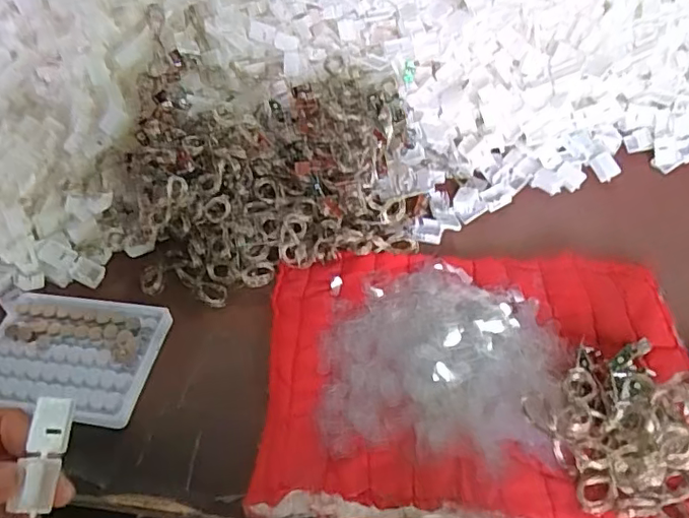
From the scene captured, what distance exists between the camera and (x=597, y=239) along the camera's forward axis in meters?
0.524

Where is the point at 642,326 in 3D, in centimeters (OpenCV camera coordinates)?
(22.6, 4.9, 44.3)

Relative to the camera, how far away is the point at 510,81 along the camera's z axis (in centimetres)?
55.6

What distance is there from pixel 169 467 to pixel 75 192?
0.836 ft

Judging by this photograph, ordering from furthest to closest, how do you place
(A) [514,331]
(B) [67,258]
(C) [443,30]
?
(C) [443,30] > (B) [67,258] > (A) [514,331]

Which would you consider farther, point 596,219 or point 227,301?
point 596,219

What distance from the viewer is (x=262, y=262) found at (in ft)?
1.594

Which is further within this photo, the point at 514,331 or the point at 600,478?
the point at 514,331

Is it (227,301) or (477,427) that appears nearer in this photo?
(477,427)

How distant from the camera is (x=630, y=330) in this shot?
1.448 ft

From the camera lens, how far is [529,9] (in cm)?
54.7

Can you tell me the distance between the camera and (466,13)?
21.75 inches

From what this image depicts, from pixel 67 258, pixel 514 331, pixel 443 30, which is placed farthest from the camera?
pixel 443 30

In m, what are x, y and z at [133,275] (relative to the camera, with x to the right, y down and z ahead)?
(-0.188, 0.013, 0.507)

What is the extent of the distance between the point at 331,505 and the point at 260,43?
0.436 meters

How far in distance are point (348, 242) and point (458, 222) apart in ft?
0.330

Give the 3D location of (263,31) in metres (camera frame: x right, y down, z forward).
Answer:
(-0.084, -0.236, 0.569)

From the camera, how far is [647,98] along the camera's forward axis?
58.1cm

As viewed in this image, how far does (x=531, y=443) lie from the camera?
389 millimetres

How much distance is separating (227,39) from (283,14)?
6.6 cm

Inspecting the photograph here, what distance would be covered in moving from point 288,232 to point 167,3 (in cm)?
27.0

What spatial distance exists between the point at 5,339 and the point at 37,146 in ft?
0.572

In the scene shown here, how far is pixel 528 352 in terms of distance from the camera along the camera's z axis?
1.400ft
